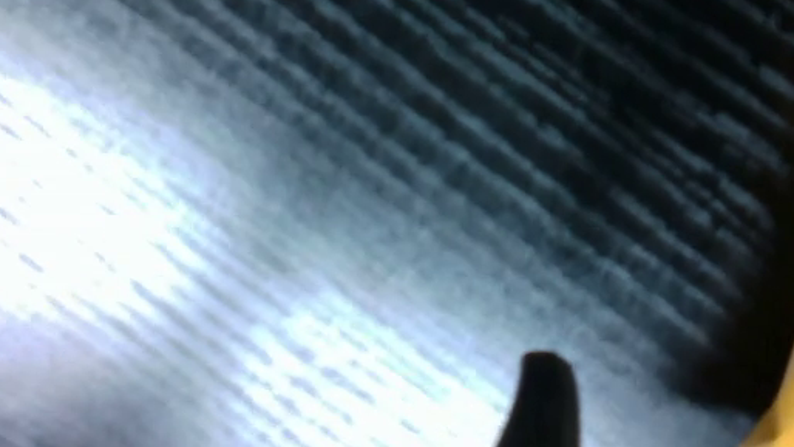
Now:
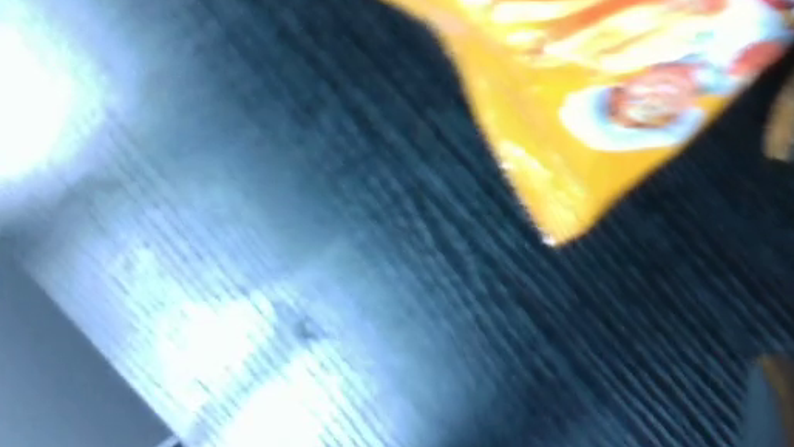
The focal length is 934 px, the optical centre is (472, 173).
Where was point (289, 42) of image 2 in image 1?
[631, 101]
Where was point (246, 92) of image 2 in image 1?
[562, 220]
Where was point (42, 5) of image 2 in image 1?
[128, 163]
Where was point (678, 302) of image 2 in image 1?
out of view
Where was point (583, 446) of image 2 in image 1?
out of view
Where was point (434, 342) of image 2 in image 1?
out of view
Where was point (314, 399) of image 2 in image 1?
out of view
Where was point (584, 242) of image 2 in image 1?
out of view
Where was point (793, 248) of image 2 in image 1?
out of view
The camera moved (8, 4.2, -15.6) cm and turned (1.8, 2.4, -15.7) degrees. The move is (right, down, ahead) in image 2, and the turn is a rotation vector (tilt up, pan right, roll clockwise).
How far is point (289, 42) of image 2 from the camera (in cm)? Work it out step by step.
Same point in image 1: (631, 101)
Lens distortion: small
With the camera's turn undone = (631, 101) rotated by (-1.8, -2.4, 15.7) degrees = (601, 170)
Disparity in x = 601 − 289 = 312 px
Pixels from centre = 601 − 472 = 129 px
Depth = (focal length × move right − pixels from centre × move ahead) ÷ disparity = (934 × 8 − 129 × (-15.6)) ÷ 312 = (7472 − (-2012.4)) ÷ 312 = 9484.4 ÷ 312 = 30.4 cm
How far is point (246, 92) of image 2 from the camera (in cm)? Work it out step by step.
Same point in image 1: (562, 220)
Lens distortion: small
With the camera's turn undone = (562, 220) rotated by (-1.8, -2.4, 15.7) degrees = (503, 266)
Disparity in x = 503 − 246 = 257 px
Pixels from centre = 503 − 472 = 31 px
Depth = (focal length × move right − pixels from centre × move ahead) ÷ disparity = (934 × 8 − 31 × (-15.6)) ÷ 257 = (7472 − (-483.6)) ÷ 257 = 7955.6 ÷ 257 = 31.0 cm
